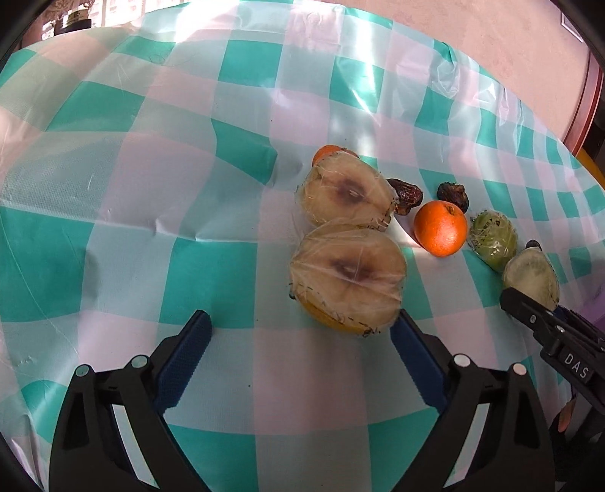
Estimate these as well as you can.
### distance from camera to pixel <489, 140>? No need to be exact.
235 millimetres

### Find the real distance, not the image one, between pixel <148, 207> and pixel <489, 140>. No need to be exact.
403 millimetres

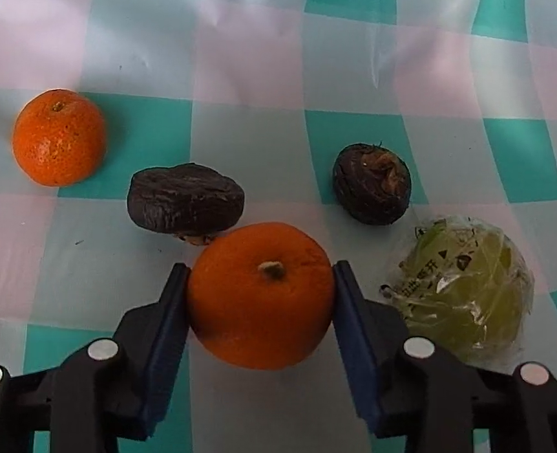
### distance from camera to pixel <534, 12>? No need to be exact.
208 millimetres

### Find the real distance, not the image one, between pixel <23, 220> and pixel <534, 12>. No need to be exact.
326 millimetres

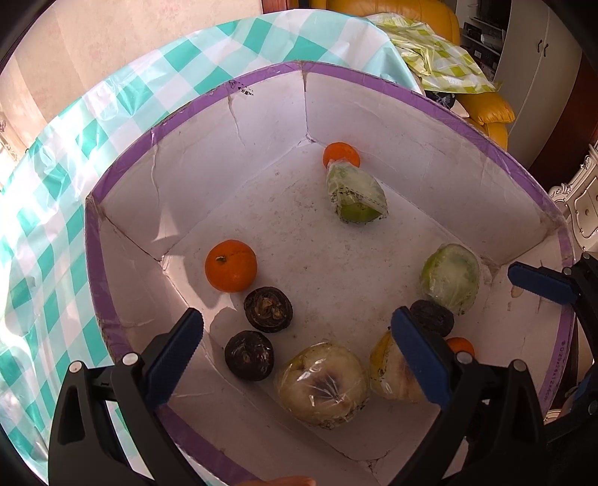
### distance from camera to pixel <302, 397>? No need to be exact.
127 millimetres

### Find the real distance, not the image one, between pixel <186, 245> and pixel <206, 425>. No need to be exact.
181 millimetres

